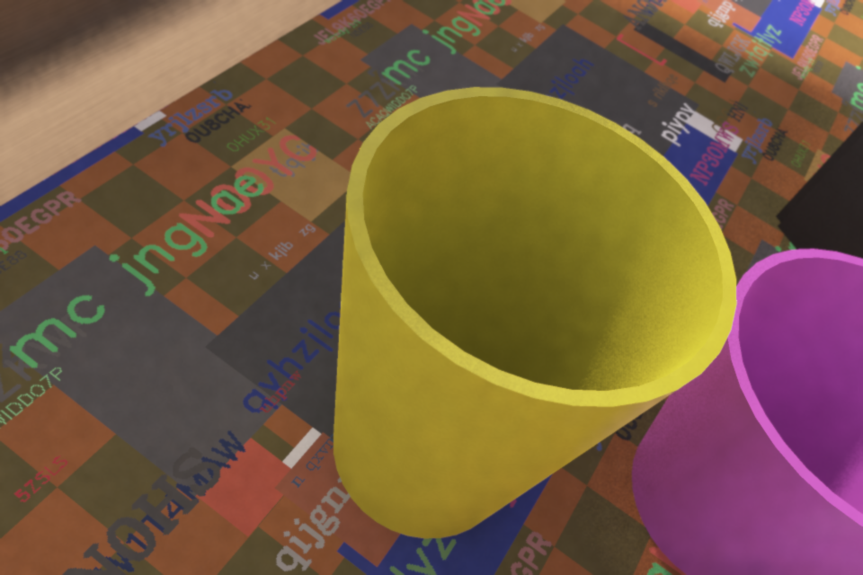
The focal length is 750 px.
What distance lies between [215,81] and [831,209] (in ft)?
0.86

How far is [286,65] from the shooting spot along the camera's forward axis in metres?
0.32

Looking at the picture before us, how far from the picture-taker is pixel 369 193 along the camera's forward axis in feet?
0.51

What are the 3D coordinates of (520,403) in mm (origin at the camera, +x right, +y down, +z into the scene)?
(15, 20, 127)

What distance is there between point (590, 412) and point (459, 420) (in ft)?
0.08

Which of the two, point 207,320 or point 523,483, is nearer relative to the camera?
point 523,483

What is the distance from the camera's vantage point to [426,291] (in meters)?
0.21

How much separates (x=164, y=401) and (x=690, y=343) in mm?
151

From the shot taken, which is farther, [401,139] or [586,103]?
[586,103]

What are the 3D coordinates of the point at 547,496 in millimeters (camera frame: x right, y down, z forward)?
(36, 65, 234)

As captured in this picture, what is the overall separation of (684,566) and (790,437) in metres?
0.06

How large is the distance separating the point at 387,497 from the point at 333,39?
0.23 meters

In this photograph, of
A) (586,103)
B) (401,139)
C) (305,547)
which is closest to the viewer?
(401,139)

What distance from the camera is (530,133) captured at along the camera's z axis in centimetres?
17.7

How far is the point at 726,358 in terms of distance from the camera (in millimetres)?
181

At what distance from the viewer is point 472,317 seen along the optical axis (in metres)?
0.23

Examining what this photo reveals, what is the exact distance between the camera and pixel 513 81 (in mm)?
356

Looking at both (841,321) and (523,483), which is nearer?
(523,483)

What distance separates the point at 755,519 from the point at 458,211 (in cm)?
10.7

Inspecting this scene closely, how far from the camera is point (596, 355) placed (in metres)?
0.19

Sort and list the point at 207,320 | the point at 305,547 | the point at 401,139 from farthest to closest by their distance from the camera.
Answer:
the point at 207,320, the point at 305,547, the point at 401,139

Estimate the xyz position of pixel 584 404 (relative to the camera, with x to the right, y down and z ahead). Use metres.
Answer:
(0.026, 0.020, 0.125)

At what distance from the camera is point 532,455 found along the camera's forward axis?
149mm
